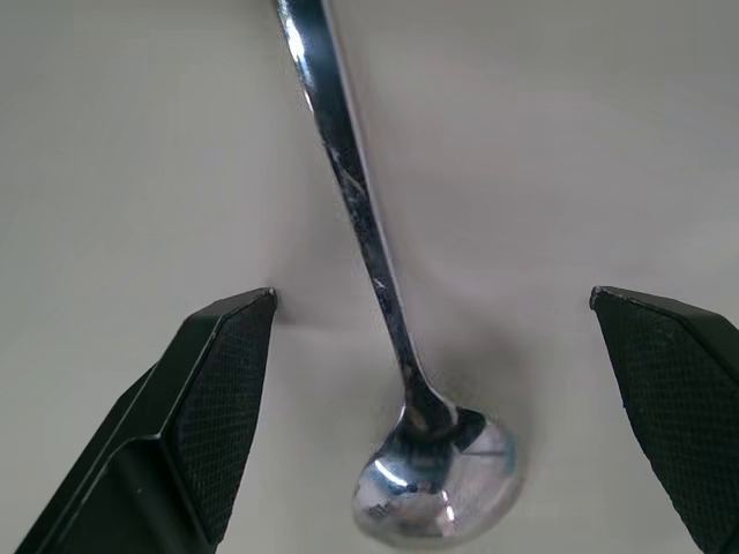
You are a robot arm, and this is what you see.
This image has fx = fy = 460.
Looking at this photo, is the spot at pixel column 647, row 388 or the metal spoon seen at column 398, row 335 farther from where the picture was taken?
metal spoon seen at column 398, row 335
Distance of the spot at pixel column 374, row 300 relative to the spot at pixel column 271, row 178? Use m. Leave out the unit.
0.035
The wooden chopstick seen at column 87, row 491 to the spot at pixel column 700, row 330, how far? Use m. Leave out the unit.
wooden chopstick not found
